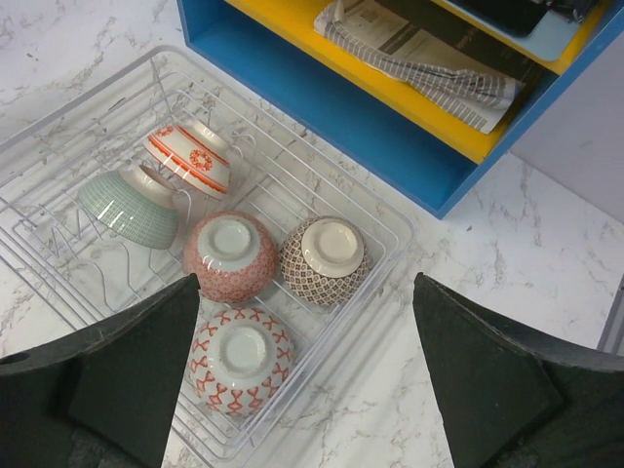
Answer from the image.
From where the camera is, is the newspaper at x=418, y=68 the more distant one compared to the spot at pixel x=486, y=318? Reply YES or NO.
YES

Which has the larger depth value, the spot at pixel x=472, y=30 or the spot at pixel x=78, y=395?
spot at pixel x=472, y=30

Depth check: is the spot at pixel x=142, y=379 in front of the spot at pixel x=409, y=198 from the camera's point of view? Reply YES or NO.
YES

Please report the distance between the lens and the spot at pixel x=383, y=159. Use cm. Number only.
57.6

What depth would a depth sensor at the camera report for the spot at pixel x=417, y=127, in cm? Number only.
60.7

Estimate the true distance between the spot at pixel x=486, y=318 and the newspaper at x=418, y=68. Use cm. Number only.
40.4

